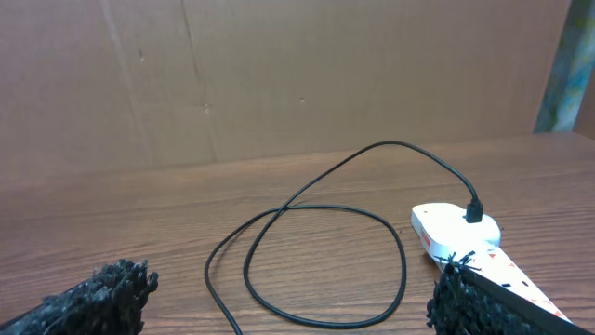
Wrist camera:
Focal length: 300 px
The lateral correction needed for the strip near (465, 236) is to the right.
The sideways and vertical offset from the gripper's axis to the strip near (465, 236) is 16.4 centimeters right and 11.1 centimeters down.
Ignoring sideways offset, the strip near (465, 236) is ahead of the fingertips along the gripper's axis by 16.5 centimeters.
